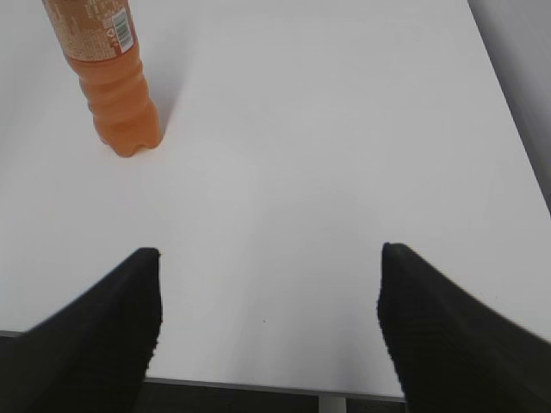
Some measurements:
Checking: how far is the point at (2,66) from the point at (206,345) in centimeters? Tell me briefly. Somewhere around 41.1 cm.
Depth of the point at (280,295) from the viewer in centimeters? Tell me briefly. Around 34.2 cm.
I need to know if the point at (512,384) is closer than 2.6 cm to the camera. no
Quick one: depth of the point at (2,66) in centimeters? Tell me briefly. Estimated at 49.3 cm.
